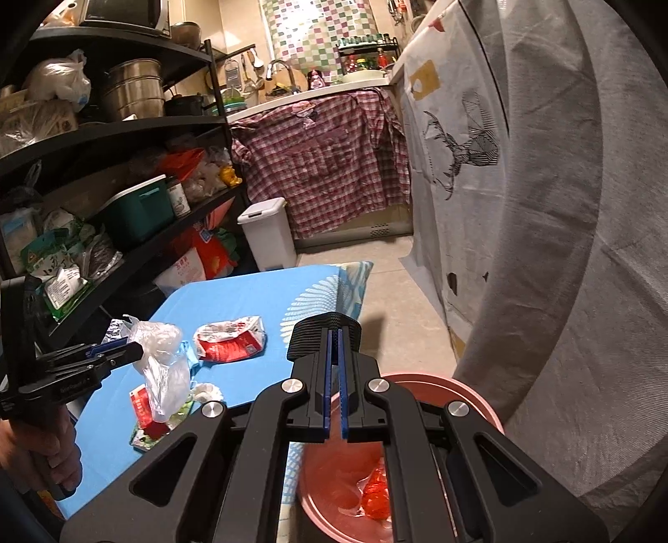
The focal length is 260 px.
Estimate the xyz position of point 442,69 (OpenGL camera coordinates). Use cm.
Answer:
(17.8, 33.3, -29.0)

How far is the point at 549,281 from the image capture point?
20.5 cm

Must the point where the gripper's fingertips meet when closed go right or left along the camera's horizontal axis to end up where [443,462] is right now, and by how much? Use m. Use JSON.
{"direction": "right", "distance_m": 0.031}

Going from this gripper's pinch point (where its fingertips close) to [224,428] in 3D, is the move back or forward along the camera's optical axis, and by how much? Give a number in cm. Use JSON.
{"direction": "back", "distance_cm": 6.8}

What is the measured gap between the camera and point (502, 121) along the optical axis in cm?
24.0

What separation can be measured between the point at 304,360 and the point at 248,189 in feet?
4.26

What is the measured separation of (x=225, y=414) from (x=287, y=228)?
1222mm

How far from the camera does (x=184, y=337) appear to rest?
44.3 centimetres

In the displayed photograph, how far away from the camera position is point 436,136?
412 mm

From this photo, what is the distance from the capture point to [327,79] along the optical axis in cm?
139.3

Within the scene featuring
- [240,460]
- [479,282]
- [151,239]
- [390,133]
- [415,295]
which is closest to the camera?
[240,460]

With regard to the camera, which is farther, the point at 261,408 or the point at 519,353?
the point at 519,353

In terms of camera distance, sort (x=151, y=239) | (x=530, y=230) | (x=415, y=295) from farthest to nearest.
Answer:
1. (x=415, y=295)
2. (x=151, y=239)
3. (x=530, y=230)

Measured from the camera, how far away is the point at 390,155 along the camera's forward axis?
110.2 centimetres

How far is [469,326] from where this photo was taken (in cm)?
52.4

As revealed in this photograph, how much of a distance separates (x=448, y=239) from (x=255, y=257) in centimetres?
90.4

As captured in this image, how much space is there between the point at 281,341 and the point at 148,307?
1.868 feet

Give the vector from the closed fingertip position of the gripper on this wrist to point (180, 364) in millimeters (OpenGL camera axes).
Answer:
(-152, -53, -79)

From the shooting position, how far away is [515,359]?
26.9 centimetres

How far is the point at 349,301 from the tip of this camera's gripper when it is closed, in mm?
423

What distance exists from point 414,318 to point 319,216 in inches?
28.09

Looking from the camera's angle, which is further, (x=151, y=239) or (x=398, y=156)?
(x=398, y=156)

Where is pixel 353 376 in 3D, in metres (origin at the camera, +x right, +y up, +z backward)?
(0.007, -0.037, -0.086)

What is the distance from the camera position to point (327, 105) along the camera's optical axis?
39.39 inches

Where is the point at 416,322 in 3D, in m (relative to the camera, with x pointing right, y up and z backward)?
(0.269, -0.158, -0.802)

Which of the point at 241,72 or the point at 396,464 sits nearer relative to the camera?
the point at 396,464

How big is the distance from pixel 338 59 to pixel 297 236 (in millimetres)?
1300
